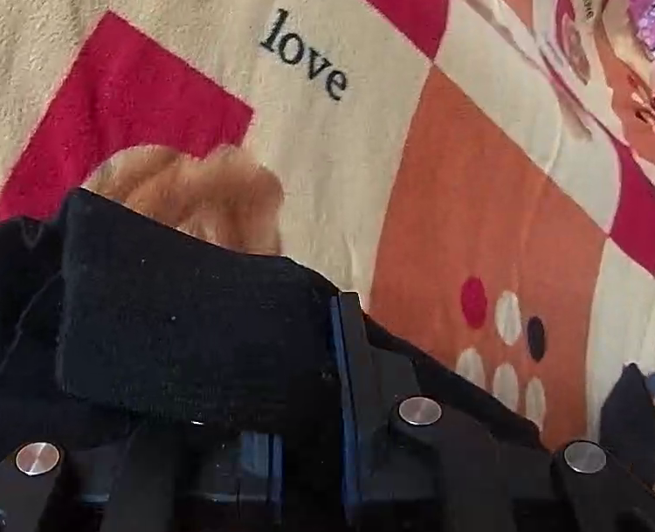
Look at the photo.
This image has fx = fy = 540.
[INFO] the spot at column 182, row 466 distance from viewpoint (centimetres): 8
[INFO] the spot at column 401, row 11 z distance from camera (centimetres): 30
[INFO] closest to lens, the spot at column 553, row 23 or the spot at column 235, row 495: spot at column 235, row 495
